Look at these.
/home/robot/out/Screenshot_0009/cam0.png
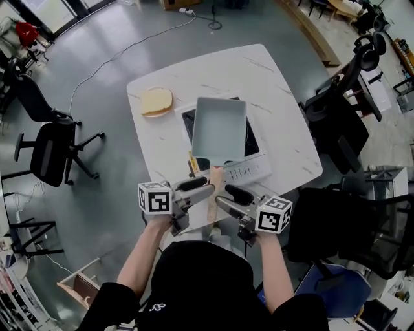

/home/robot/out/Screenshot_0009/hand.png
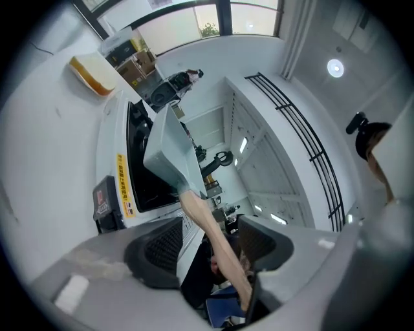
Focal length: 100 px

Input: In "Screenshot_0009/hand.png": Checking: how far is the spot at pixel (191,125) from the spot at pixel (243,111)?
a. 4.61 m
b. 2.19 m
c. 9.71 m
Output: b.
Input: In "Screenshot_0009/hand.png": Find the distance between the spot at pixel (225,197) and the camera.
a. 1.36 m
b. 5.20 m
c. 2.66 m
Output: b.
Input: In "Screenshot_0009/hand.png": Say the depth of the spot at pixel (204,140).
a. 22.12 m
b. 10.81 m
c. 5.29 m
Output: c.
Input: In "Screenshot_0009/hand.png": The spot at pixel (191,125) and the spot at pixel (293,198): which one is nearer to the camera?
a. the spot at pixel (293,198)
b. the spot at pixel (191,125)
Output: a.
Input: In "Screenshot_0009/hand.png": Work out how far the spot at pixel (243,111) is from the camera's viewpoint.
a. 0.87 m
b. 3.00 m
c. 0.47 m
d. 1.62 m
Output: b.
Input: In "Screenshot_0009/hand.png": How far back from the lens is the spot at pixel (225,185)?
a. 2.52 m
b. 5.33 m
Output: b.
